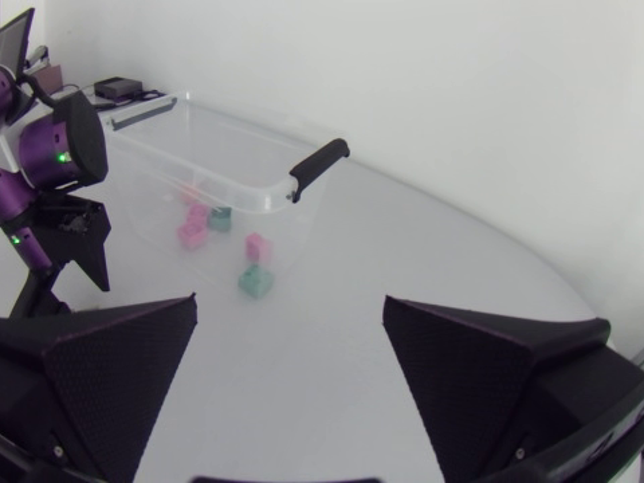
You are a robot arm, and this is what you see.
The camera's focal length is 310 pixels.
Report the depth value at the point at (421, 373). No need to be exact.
0.08m.
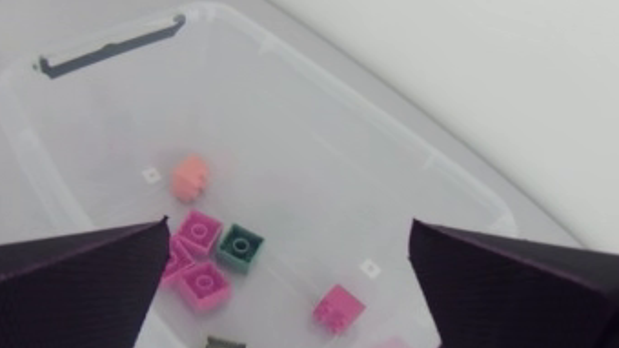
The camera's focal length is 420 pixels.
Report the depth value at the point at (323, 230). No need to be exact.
0.33m.
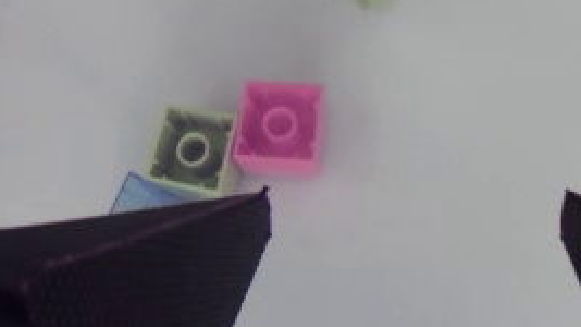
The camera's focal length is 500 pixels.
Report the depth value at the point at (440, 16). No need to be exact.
0.22m.
